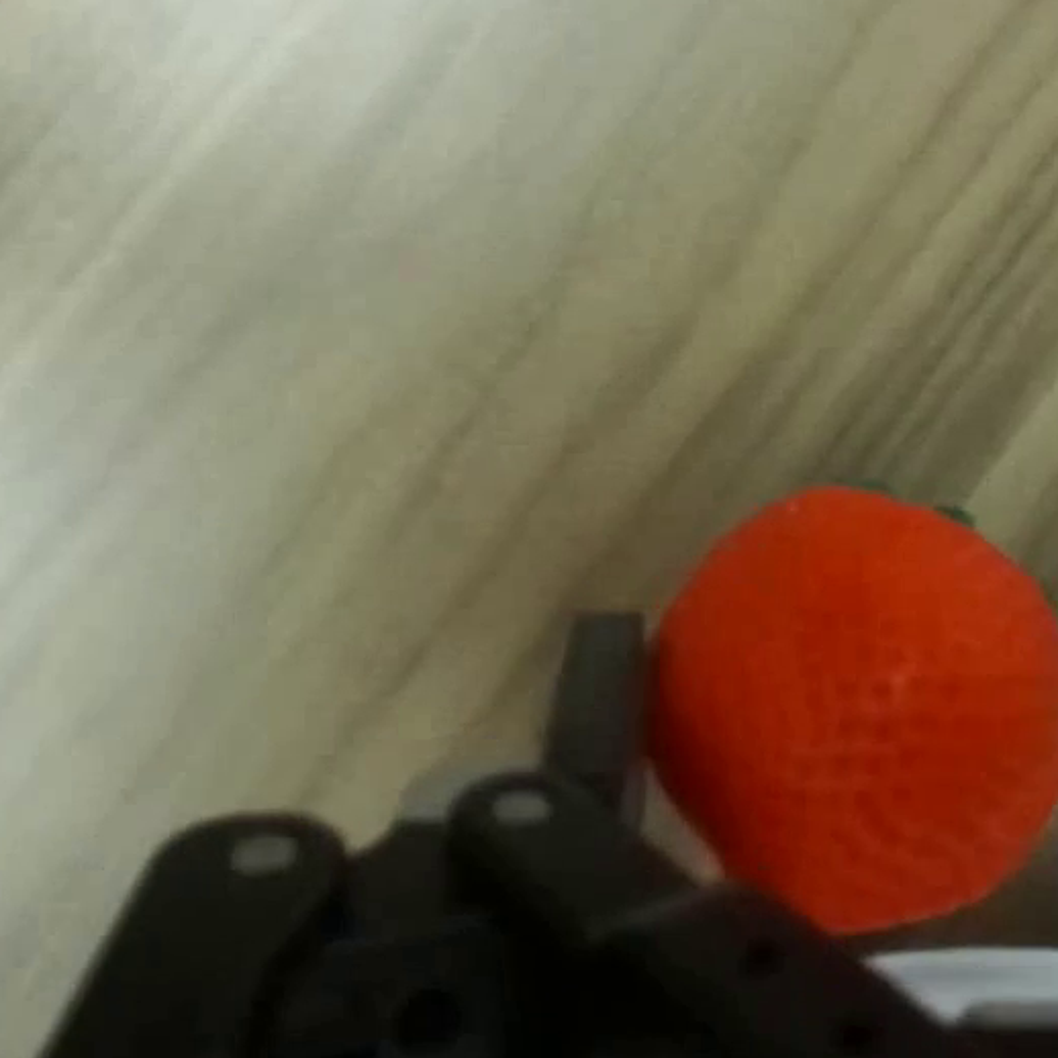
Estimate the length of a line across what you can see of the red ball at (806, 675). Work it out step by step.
True span ≈ 4.4 cm
Edges: (676, 598), (1048, 820)
Apparent span = √((1048 − 676)² + (820 − 598)²) = 433 px
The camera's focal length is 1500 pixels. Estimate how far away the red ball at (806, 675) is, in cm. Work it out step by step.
Distance from the camera = focal length × true span / apparent span = 1500 × 4.4 / 433 = 15.2 cm
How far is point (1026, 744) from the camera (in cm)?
14.6
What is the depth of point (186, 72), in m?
0.161
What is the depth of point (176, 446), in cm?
16.5
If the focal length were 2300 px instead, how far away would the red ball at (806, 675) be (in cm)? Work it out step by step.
Distance from the camera = focal length × true span / apparent span = 2300 × 4.4 / 433 = 23.4 cm
